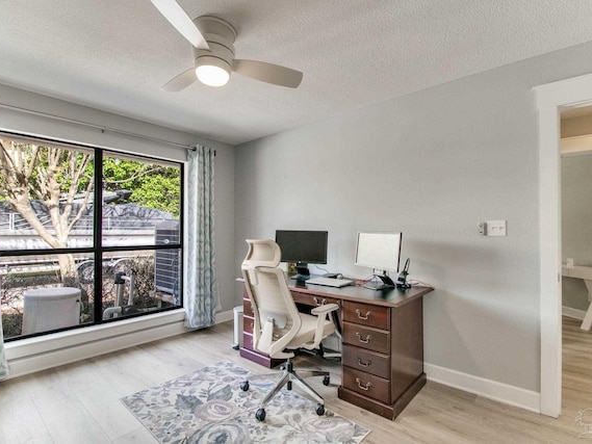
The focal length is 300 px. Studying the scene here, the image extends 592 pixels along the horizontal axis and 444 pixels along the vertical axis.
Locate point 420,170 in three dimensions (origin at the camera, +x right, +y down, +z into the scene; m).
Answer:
(1.10, -0.46, 2.63)

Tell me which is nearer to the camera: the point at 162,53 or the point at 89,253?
the point at 162,53

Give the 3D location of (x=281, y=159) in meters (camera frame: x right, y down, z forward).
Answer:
(-0.18, -0.78, 3.79)

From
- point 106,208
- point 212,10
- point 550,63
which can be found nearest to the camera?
point 212,10

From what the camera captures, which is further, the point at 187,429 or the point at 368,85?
the point at 368,85

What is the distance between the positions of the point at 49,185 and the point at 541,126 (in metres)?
4.25

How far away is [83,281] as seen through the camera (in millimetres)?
3194

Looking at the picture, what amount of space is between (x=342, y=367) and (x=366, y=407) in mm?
294

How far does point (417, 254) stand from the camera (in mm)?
2616

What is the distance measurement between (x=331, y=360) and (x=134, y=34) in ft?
9.96

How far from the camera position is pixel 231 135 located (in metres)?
3.97

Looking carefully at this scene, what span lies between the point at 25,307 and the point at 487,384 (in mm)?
4031

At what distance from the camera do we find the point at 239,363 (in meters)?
2.88

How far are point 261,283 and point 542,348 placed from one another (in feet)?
6.48

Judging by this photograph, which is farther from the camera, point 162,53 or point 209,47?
point 162,53

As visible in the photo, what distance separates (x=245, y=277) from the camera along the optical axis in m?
2.25

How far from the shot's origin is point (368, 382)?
2.11 m

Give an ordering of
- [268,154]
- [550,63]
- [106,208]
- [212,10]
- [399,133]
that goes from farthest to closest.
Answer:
[268,154] > [106,208] > [399,133] > [550,63] > [212,10]

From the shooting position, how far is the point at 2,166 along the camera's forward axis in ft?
9.13

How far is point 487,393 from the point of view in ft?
7.33

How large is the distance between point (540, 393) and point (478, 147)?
180cm

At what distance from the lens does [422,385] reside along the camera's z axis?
2426 millimetres

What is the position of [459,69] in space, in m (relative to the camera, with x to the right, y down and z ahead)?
(1.24, -1.16, 2.28)
